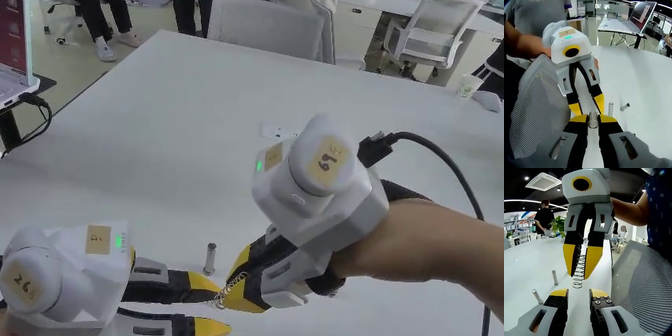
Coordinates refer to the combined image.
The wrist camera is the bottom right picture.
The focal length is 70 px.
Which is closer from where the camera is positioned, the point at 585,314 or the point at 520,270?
the point at 585,314

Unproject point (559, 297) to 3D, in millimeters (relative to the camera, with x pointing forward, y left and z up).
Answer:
(71, 33, -54)

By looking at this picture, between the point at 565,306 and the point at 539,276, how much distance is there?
0.849ft

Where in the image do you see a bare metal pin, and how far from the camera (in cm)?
[554,277], 21.1 cm

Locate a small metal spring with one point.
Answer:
(579, 271)

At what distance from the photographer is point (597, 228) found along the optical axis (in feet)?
0.346

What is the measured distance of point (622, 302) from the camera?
15.9 centimetres

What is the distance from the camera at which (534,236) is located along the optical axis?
2393mm

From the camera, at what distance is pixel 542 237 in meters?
1.094

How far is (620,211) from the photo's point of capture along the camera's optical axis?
21.6cm

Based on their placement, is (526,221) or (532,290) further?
(526,221)

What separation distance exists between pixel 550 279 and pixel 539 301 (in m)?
0.120

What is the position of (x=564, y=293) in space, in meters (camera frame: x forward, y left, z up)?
(0.085, 0.030, -0.056)

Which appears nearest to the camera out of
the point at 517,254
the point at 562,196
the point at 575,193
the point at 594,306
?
the point at 594,306

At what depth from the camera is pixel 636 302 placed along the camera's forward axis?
0.122 metres

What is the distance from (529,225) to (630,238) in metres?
5.994

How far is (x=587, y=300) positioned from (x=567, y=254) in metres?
0.156

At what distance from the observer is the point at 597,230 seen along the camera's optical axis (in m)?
0.105

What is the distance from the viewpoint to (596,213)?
11.0 centimetres
